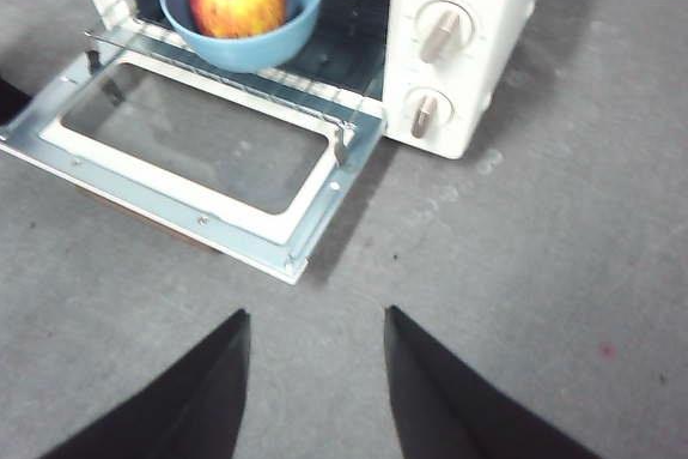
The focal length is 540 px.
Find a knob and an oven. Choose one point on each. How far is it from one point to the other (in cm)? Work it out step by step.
Knob: pixel (444, 23), depth: about 32.4 cm
Oven: pixel (245, 162), depth: about 48.5 cm
Difference in the image plane: about 15.8 cm
Depth difference = 48.5 - 32.4 = 16.1 cm
Total distance = sqrt(difference in the image plane^2 + depth difference^2) = sqrt(15.8^2 + 16.1^2) = 22.6 cm
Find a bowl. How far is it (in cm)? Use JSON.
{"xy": [263, 50], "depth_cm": 40.0}
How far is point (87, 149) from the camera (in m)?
0.44
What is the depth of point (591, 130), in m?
0.48
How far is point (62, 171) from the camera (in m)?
0.43
